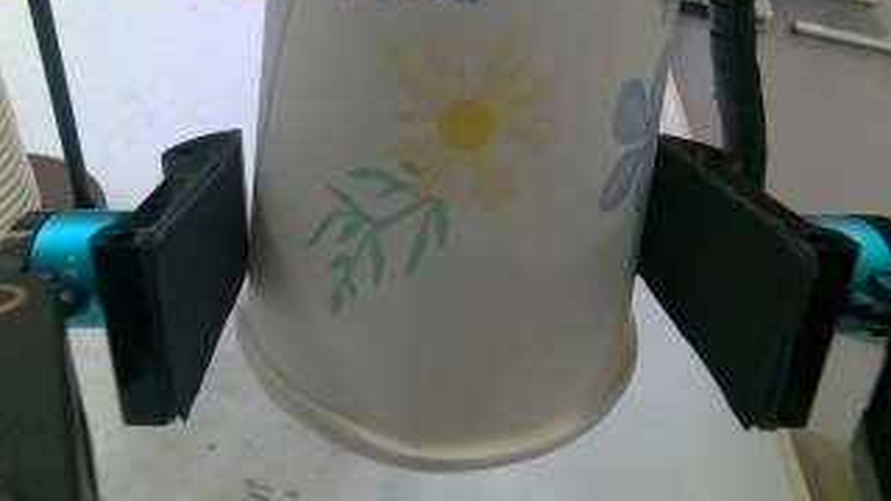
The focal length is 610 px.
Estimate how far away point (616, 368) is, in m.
0.098
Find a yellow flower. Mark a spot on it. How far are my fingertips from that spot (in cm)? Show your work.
Where the fingertips would meet: at (438, 207), depth ≈ 11.4 cm
Yellow flower: at (474, 118), depth ≈ 7.4 cm
Ahead = object depth - fingertip depth = 7.4 - 11.4 = -4.0 cm
Right of the fingertips ≈ 0.1 cm
Down from the fingertips ≈ -1.3 cm
Straight-line distance = √(ahead² + right² + down²) = √((-4.0)² + 0.1² + (-1.3)²) = 4.2 cm
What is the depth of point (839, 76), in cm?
216.9
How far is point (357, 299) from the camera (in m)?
0.084
